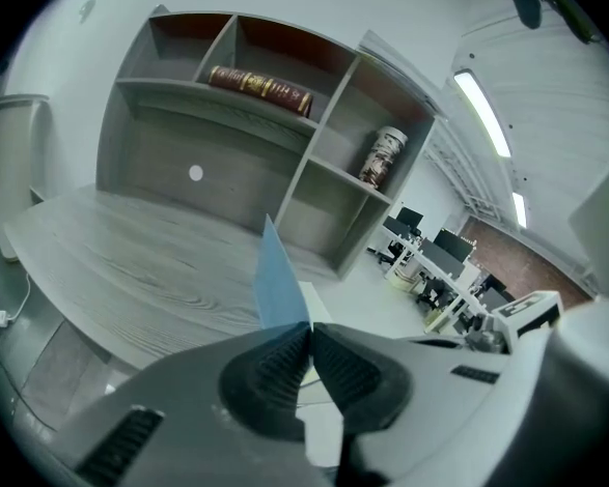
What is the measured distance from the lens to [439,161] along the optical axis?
2.577m

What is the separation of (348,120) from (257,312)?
54.1cm

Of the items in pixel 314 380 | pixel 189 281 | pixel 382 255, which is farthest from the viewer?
pixel 382 255

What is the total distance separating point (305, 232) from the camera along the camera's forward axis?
1.759 feet

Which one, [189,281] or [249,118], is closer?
[189,281]

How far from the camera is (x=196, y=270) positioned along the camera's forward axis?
0.265 metres

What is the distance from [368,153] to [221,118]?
1.452ft

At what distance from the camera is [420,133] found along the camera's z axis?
31.7cm

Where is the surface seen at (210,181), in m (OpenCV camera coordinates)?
(-0.296, -0.194, 0.435)

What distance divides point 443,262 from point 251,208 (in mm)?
2432

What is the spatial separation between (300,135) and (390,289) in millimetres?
2665

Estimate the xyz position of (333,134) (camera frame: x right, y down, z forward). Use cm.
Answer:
(8.2, -32.1, 40.0)

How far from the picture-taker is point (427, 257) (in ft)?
6.416

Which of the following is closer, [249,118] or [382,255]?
[249,118]

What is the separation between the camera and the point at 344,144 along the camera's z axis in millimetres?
416

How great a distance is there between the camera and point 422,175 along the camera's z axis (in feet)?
9.489

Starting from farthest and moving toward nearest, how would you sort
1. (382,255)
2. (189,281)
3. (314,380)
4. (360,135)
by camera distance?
(382,255), (360,135), (189,281), (314,380)

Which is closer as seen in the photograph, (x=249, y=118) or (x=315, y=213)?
(x=249, y=118)

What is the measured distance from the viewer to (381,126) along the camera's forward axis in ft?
1.279

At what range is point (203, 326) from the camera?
0.187 meters

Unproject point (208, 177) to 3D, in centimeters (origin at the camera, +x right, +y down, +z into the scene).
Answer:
(-30.1, -20.6, 42.8)

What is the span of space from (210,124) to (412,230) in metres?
3.133

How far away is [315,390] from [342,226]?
46.6 cm
